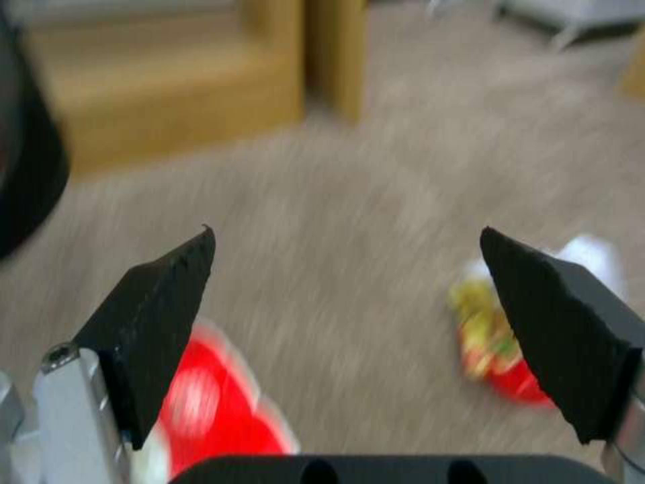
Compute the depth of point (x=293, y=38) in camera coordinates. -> approximately 0.580 meters
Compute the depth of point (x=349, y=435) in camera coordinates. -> approximately 0.287 meters
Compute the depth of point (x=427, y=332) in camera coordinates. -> approximately 0.347 meters
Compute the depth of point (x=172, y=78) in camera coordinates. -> approximately 0.523 meters
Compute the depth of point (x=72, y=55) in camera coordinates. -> approximately 0.555 meters
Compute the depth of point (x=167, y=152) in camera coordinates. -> approximately 0.546 meters
